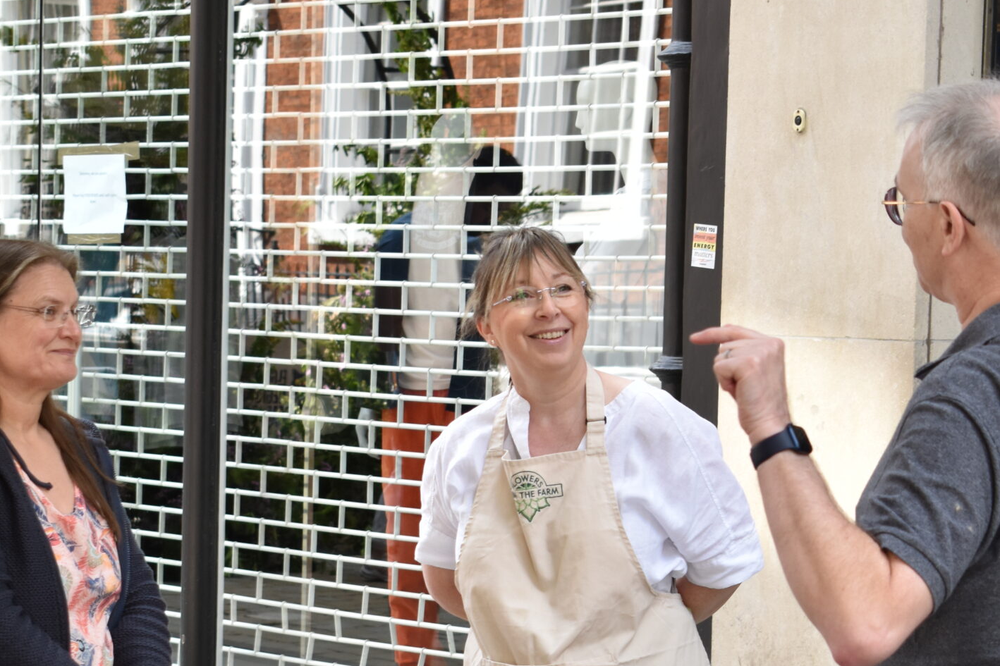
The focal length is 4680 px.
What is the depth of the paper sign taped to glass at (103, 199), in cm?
1161.8
